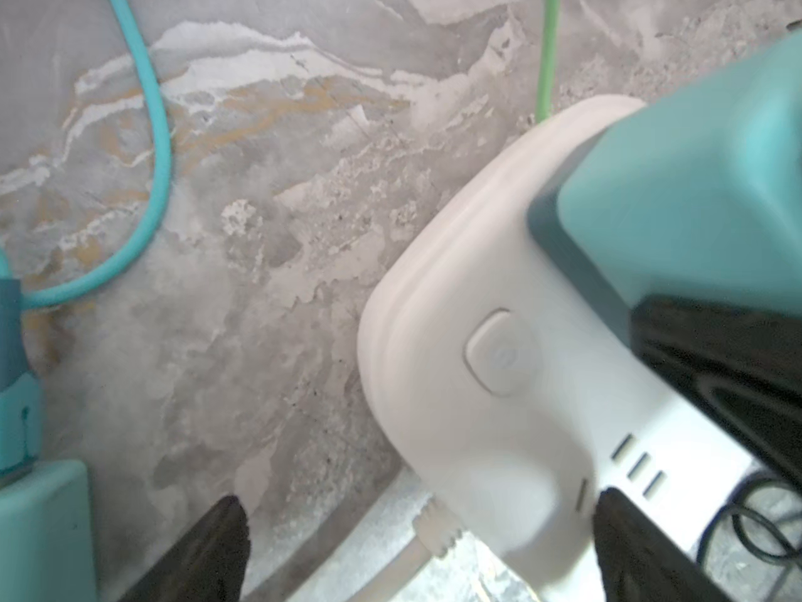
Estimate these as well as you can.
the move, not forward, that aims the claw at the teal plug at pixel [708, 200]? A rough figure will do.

right by 4 cm and up by 7 cm

